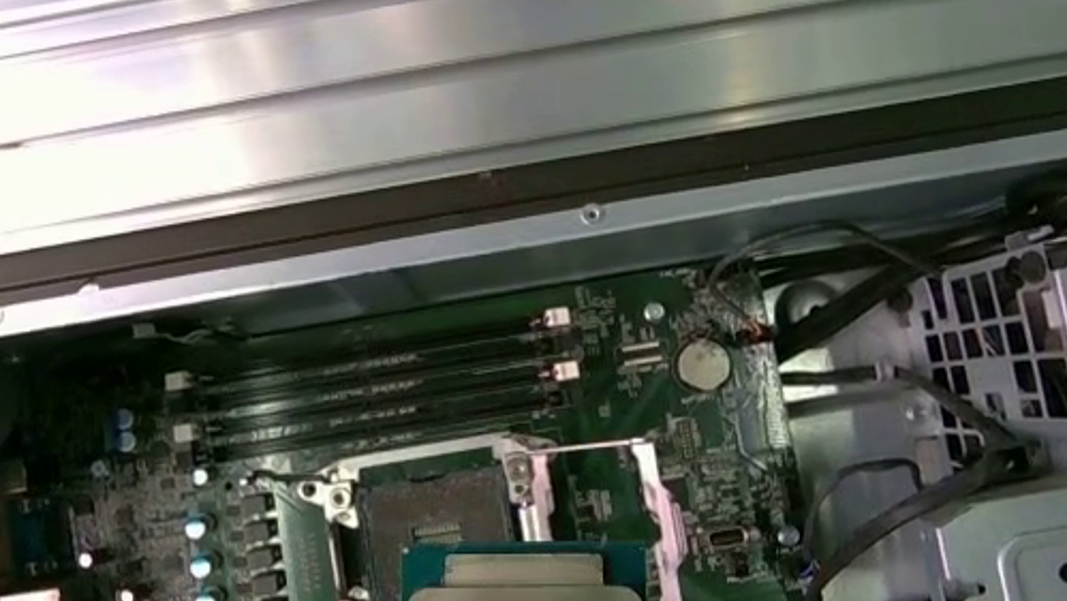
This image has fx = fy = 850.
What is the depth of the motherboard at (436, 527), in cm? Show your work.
Real size ≈ 30.1 cm
Opposite edges: (20, 572), (796, 489)
Size in the image = sqrt((796 - 20)^2 + (572 - 489)^2) = 780 px
Distance = focal length * real size / size in the image = 850 * 30.1 / 780 = 32.8 cm
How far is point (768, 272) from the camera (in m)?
0.35
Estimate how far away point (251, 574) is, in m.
0.33
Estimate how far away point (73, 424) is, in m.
0.34
